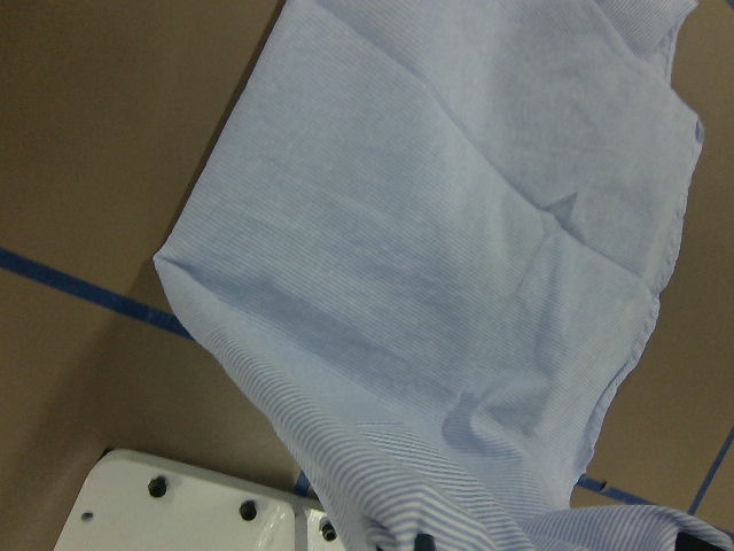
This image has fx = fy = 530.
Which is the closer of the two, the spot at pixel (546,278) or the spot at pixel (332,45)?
spot at pixel (332,45)

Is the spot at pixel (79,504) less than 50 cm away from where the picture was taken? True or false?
True.

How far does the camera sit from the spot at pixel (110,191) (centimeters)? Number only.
30.2

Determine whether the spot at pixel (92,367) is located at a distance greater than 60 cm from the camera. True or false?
False.

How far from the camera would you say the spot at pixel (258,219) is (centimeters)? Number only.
31.7

